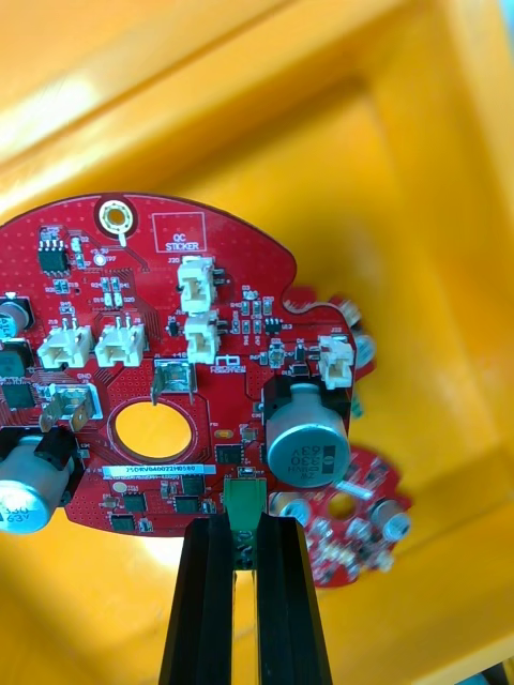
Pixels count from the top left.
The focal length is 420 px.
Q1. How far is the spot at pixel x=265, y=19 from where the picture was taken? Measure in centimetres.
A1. 12.4 centimetres

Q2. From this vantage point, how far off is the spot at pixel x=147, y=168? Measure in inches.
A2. 6.1 inches

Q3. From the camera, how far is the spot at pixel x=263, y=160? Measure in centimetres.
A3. 19.4 centimetres

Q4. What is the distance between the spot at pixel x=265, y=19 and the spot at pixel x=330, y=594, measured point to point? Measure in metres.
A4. 0.307 metres

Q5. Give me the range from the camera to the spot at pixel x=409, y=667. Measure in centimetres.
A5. 24.1 centimetres

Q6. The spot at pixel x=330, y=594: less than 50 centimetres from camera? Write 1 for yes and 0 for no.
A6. 1

